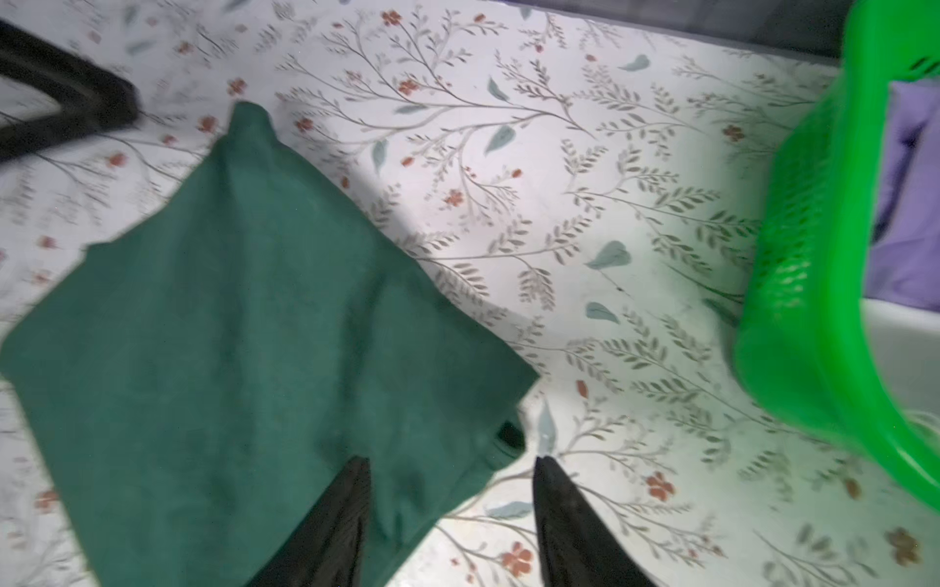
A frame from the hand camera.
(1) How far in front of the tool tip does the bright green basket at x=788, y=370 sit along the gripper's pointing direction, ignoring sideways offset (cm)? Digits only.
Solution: 5.9
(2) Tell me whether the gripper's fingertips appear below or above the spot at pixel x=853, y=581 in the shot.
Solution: above
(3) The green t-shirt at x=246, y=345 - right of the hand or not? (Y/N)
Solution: N
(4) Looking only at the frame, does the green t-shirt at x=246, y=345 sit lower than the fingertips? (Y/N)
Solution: N
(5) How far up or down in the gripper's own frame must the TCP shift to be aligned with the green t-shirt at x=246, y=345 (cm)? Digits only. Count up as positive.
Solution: -3.1
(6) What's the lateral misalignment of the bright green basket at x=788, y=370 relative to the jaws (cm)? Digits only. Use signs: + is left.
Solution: -16.0
